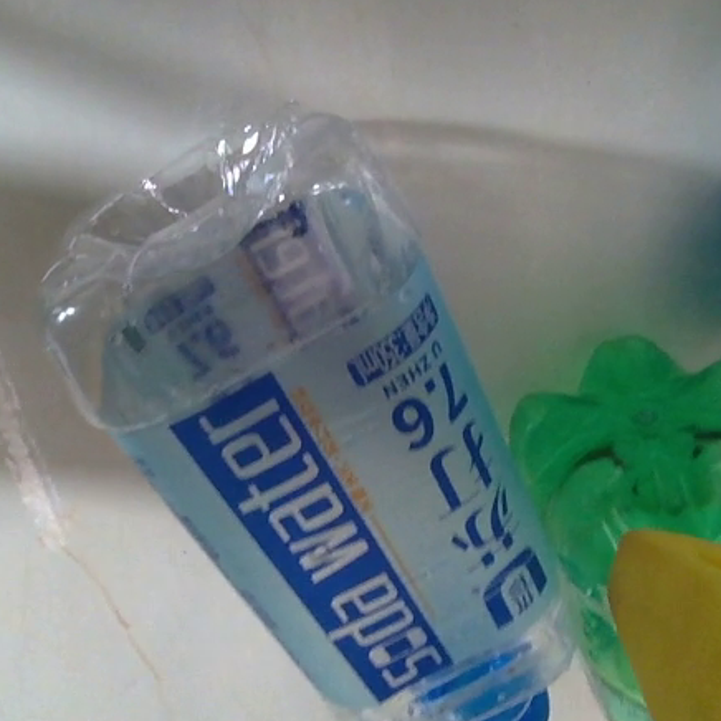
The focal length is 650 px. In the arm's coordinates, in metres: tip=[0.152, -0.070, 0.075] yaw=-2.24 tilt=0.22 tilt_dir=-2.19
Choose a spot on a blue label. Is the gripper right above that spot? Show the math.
Blue label: at (252, 445)
Where the gripper would land: (278, 546)
Gap right in the image ≈ -0.003 m
Gap up in the image ≈ 0.019 m
Image right, in the arm's axes = (cos(yaw), sin(yaw)) = (cos(-2.24), sin(-2.24)) = (-0.620, -0.784)
Image up, in the arm's axes = (-sin(yaw), cos(yaw)) = (0.784, -0.620)
Move = gap right * image right + gap up * image up = -0.003 * (-0.620, -0.784) + 0.019 * (0.784, -0.620) = (0.017, -0.009) m
New position = tip + move = (0.152, -0.070) + (0.017, -0.009) = (0.169, -0.079) m
Distance to move = sqrt(0.017^2 + (-0.009)^2) = 0.019 m
Lined up (within 0.02 m)? 0.019 < 0.02, so yes
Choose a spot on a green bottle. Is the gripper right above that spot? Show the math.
Green bottle: at (657, 445)
Where the gripper would land: (278, 546)
Gap right in the image ≈ 0.081 m
Gap up in the image ≈ -0.006 m, ignoring height (the point only appears above the landing spot because of the viewpoint)
Image right, in the arm's axes = (cos(yaw), sin(yaw)) = (cos(-2.24), sin(-2.24)) = (-0.620, -0.784)
Image up, in the arm's axes = (-sin(yaw), cos(yaw)) = (0.784, -0.620)
Move = gap right * image right + gap up * image up = 0.081 * (-0.620, -0.784) + (-0.006) * (0.784, -0.620) = (-0.055, -0.060) m
New position = tip + move = (0.152, -0.070) + (-0.055, -0.060) = (0.097, -0.130) m
Distance to move = sqrt((-0.055)^2 + (-0.060)^2) = 0.081 m
Lined up (within 0.02 m)? 0.081 >= 0.02, so no
